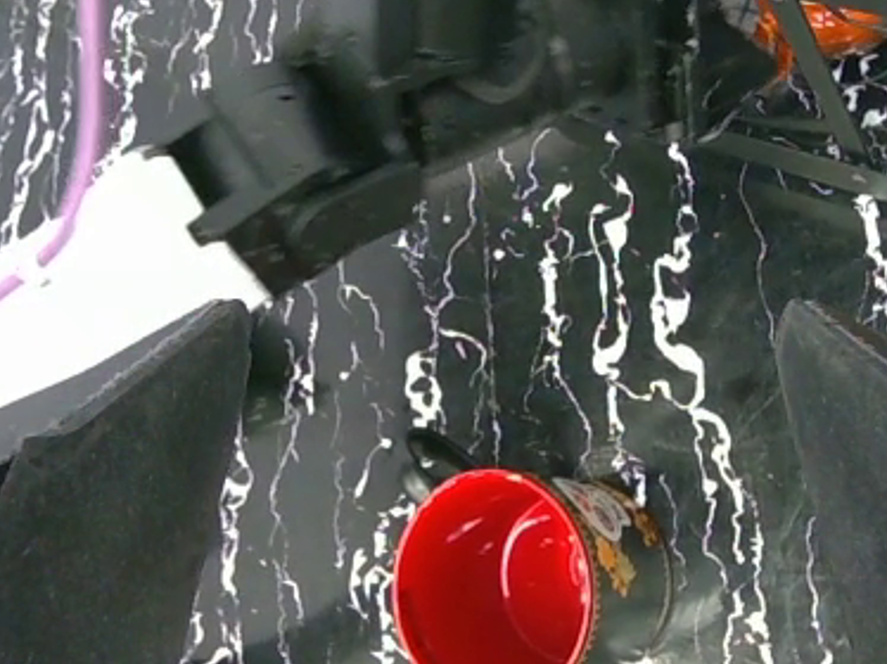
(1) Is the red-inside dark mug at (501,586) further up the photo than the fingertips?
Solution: No.
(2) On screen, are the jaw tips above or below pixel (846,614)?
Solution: Above.
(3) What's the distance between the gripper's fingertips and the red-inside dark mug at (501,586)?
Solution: Roughly 36.7 centimetres.
